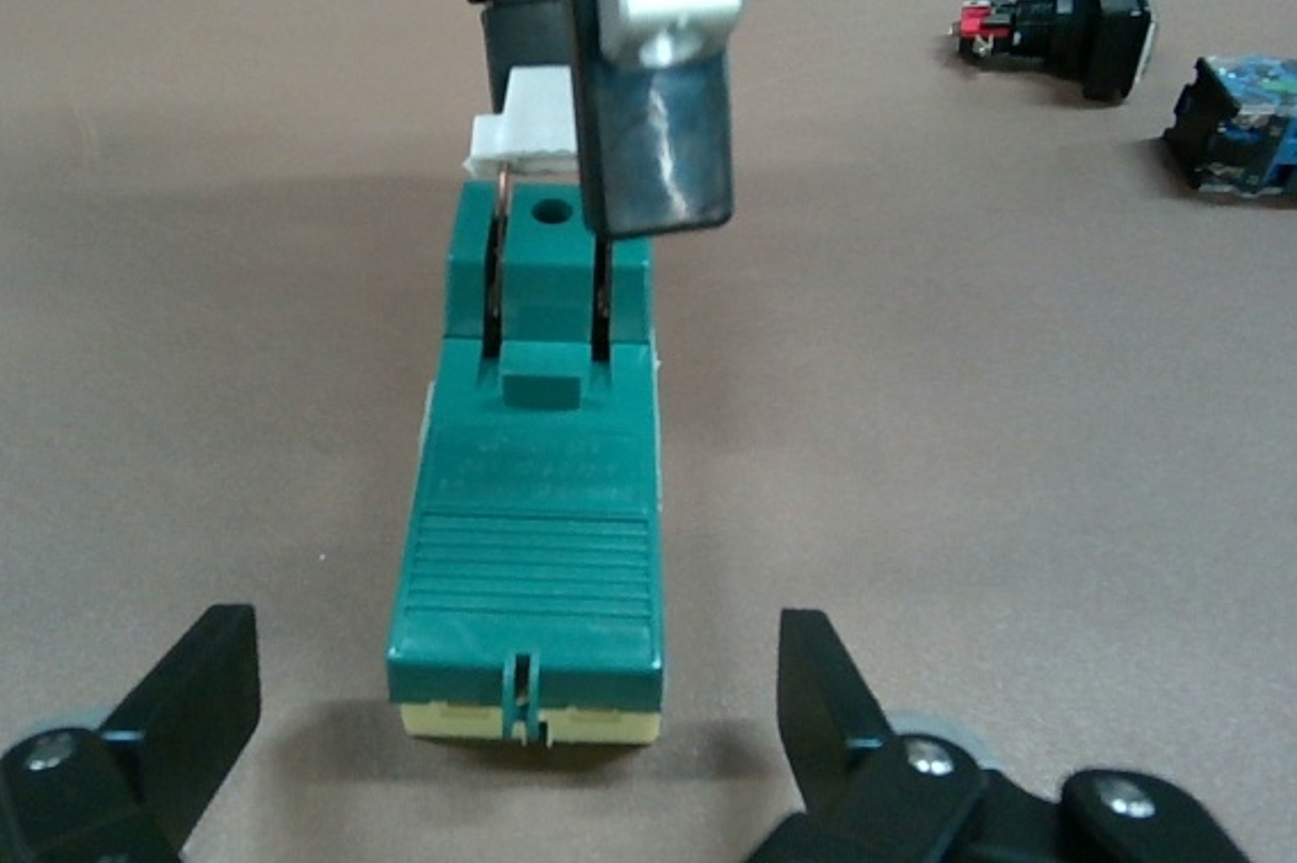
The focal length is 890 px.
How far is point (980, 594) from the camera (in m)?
0.17
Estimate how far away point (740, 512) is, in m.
0.19
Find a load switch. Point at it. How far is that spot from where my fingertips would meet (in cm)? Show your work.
Where the fingertips would meet: pixel (517, 659), depth ≈ 16.4 cm
Load switch: pixel (530, 501), depth ≈ 15.0 cm
Forward = object depth − fingertip depth = 15.0 − 16.4 = -1.4 cm
Right of the fingertips ≈ 0.3 cm
Down from the fingertips ≈ -3.2 cm
Total distance = √(forward² + right² + down²) = √((-1.4)² + 0.3² + (-3.2)²) = 3.5 cm
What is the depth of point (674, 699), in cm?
15.8
